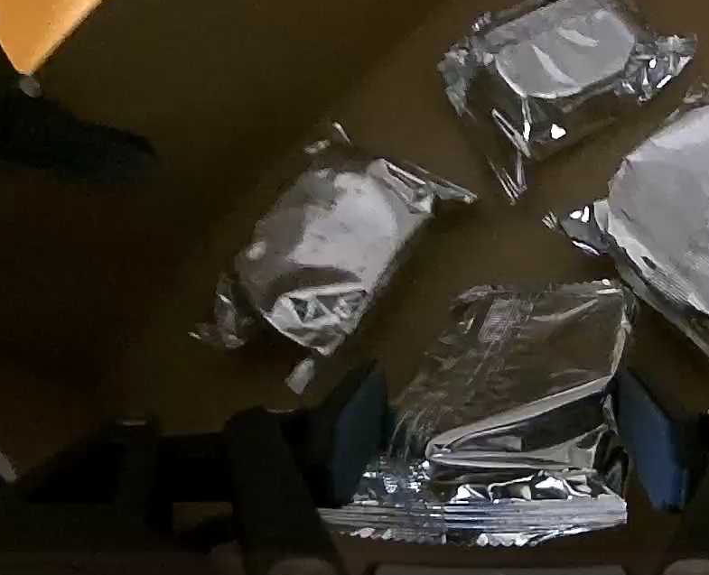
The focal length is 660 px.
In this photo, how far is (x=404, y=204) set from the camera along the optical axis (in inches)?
8.64

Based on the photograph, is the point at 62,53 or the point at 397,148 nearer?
the point at 62,53

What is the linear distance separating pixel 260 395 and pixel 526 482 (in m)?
0.126

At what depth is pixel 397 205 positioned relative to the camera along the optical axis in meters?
0.219

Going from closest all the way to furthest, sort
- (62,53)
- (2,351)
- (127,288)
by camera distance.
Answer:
(62,53)
(2,351)
(127,288)

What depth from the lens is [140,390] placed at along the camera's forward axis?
0.843ft

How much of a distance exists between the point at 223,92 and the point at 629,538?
0.189 metres

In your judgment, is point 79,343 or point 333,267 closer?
point 333,267

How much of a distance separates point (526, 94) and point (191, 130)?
0.116 metres

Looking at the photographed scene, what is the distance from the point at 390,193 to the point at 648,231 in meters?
0.085

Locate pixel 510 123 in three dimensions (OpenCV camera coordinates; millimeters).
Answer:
(52, -56, 218)

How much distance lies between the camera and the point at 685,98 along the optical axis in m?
0.212

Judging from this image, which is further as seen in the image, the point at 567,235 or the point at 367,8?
the point at 367,8

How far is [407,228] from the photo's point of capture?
215 millimetres

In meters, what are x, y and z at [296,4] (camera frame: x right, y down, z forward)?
(-0.023, -0.097, 0.220)

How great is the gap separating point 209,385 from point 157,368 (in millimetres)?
26

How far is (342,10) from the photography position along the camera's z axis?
23.5cm

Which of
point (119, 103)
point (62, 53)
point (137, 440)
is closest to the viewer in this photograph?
point (137, 440)

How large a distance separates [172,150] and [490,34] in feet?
0.392

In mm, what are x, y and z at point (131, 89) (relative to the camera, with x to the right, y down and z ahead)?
(-73, -60, 200)

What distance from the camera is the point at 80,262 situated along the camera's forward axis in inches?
8.97

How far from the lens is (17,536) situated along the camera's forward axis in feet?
0.208

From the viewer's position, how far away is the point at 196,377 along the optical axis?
24.9 cm
